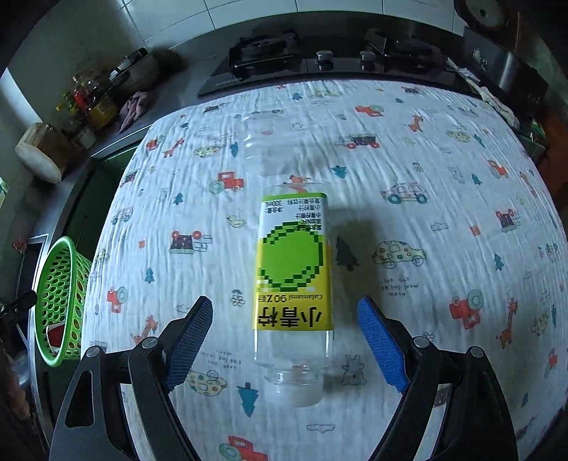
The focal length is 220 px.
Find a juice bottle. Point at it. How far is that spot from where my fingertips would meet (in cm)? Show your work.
Where the fingertips would meet: at (285, 301), depth ≈ 12.9 cm
Juice bottle: at (293, 322), depth ≈ 12.6 cm
Ahead = object depth - fingertip depth = 12.6 - 12.9 = -0.3 cm
Right of the fingertips ≈ 0.5 cm
Down from the fingertips ≈ 1.3 cm
Distance = √(ahead² + right² + down²) = √((-0.3)² + 0.5² + 1.3²) = 1.4 cm
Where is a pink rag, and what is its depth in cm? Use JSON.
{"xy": [135, 107], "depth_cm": 46.4}
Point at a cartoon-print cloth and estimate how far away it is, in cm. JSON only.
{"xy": [444, 223], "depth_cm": 17.5}
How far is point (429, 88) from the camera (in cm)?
27.9
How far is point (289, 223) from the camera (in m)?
0.154
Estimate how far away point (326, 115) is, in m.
0.270
